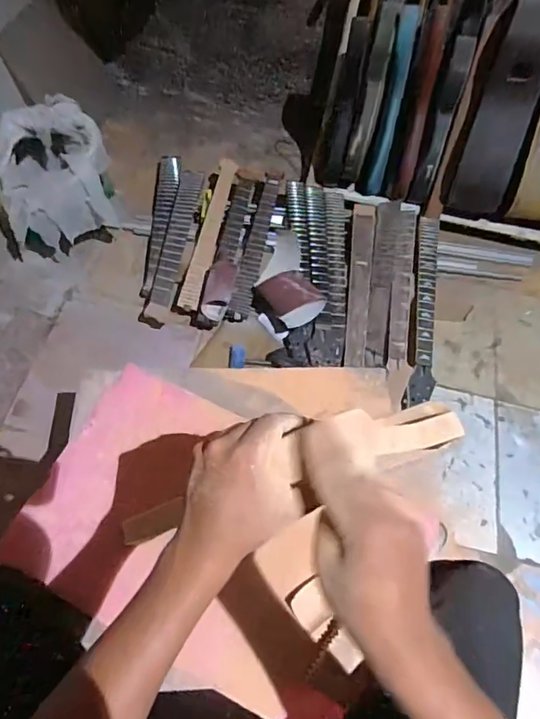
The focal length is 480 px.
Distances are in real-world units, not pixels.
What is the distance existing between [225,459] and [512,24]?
4.367 ft

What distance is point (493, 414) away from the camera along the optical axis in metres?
1.239

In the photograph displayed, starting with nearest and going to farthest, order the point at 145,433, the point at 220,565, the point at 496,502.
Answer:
the point at 220,565
the point at 145,433
the point at 496,502

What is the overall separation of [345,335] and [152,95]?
3.664 feet

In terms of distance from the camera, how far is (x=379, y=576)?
1.035 ft

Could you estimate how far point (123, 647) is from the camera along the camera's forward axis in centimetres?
31.5

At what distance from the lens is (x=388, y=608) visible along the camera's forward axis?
0.312 meters

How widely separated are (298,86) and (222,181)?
1.697 feet

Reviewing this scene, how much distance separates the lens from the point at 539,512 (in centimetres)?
115.0

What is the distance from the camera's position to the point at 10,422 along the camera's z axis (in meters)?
1.114

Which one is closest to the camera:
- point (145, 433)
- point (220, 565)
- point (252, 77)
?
point (220, 565)

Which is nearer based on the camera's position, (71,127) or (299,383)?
(299,383)

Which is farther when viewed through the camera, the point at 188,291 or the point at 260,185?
the point at 260,185

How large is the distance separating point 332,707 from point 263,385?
1.453 feet

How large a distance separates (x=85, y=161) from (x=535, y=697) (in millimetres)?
1550

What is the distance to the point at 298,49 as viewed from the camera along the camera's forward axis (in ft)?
5.181

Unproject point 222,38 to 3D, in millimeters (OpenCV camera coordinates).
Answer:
(-162, -1058, 1606)

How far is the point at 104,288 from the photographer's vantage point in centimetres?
130.1

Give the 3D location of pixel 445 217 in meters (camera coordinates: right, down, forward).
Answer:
(0.514, -0.418, 1.464)

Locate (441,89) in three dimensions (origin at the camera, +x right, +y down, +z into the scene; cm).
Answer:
(43.6, -69.1, 128.4)

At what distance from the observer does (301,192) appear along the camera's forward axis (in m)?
1.546

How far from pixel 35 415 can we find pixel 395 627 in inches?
41.70

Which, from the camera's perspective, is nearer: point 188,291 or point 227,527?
point 227,527
